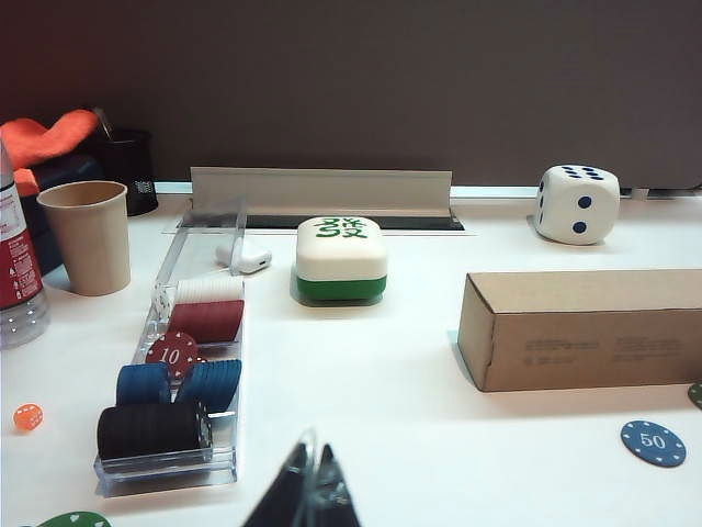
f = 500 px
Could you estimate how far the bottle is from the fingertips of the gripper? Give it in millimeters. A rough figure will do. Answer in a sentence. -> It's 393 millimeters.
how much further does the gripper need to advance to be level with the paper cup at pixel (86, 211)
Give it in millimeters. A rough figure will do. Tell me briefly. -> Around 335 millimeters forward.
Which way is the blue chip at pixel (649, 441) from the fingertips, left or right, and how far? Give it in millimeters. A rough figure will do. Tell me briefly. -> From here, 197 millimeters to the right.
